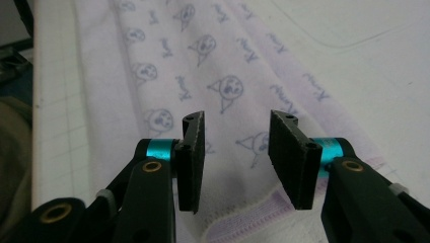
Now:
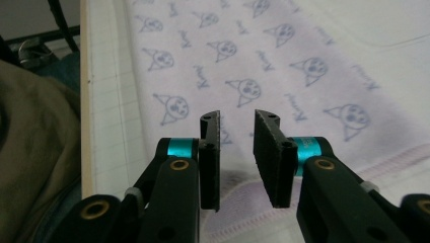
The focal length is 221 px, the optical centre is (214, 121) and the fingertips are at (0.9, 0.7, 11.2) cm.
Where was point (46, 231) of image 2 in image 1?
out of view
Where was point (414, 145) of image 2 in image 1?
[369, 157]
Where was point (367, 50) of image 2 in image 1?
[324, 52]
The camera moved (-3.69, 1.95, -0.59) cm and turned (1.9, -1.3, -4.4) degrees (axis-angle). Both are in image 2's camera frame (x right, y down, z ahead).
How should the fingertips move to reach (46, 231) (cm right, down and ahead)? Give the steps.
Same point in image 1: out of view, so can't triangulate
Depth by eye ≈ 22.3 cm
Right of the camera ≈ -17.2 cm
Down from the camera ≈ 11.3 cm
From the fingertips = (right, down, depth) − fingertips = (-17.2, 11.3, 22.3) − (0.9, 0.7, 11.2) = (-18.1, 10.6, 11.1) cm
Between the fingers? no
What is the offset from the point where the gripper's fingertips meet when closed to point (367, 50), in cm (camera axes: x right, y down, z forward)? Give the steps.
Same point in image 1: (324, 52)
Lens distortion: small
Corrected for the turn = (324, 52) rotated by (-1.9, 1.3, 4.4) degrees = (334, 68)
Disparity in x = 334 − 367 = -33 px
Pixels from centre = 334 − 214 = 120 px
Depth = (focal length × move right − pixels from centre × move ahead) ÷ disparity = (221 × (-3.69) − 120 × (-0.59)) ÷ (-33) = (-815.49 − (-70.8)) ÷ (-33) = -744.69 ÷ (-33) = 22.6 cm
Right of the camera = (x − centre x) × depth ÷ focal length = (367 − 214) × 22.6 ÷ 221 = 15.6 cm
Down from the camera = (y − centre y) × depth ÷ focal length = (50 − 121) × 22.6 ÷ 221 = -7.3 cm
From the fingertips = (right, down, depth) − fingertips = (15.6, -7.3, 22.6) − (0.9, 0.7, 11.2) = (14.7, -8.0, 11.4) cm
Between the fingers? no
